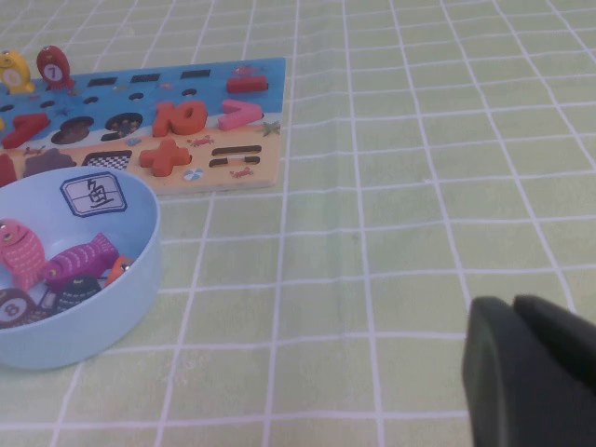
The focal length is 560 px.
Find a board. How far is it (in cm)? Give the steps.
Position in the image: (102, 118)
Opposite edges: (27, 140), (280, 121)
Apparent size = sqrt((280 - 27)^2 + (140 - 121)^2) = 254 px
True size: about 19.7 cm
Depth = focal length * true size / apparent size = 560 * 19.7 / 254 = 43.4 cm
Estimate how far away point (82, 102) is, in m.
0.479
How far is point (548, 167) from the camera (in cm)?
35.2
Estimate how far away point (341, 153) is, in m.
0.391
